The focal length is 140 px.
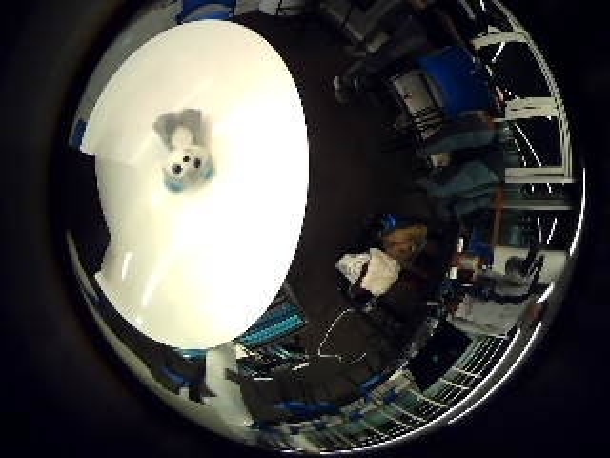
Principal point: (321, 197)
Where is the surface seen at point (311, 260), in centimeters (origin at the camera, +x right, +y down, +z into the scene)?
(-8.8, 52.4, 107.8)

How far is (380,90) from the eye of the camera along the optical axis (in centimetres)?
144.1

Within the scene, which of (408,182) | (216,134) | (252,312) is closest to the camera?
(216,134)

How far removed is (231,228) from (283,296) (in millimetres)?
267

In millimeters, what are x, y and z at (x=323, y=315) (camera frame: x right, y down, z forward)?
(5, 1189, 1133)

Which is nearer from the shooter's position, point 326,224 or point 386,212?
point 326,224

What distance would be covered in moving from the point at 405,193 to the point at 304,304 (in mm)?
1584

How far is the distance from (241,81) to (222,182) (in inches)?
9.08

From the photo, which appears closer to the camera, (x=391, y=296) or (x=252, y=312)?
(x=252, y=312)

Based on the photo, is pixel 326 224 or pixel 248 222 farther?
pixel 326 224

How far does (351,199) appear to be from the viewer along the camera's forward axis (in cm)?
122.7

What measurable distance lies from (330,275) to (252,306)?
1.029 meters

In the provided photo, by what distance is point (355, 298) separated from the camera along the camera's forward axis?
3.343 feet

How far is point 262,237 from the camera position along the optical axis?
26.9 cm

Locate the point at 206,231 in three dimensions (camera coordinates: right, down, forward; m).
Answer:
(-0.226, 0.072, 0.224)

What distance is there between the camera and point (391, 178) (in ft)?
4.760

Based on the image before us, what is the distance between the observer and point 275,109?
271 mm

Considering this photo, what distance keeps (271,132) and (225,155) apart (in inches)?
4.07

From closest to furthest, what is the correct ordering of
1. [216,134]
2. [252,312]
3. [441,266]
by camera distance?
[216,134]
[252,312]
[441,266]

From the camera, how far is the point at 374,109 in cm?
138.8

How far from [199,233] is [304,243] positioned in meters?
0.894

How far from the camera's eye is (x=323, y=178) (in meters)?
1.119

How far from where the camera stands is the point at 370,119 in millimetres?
1355
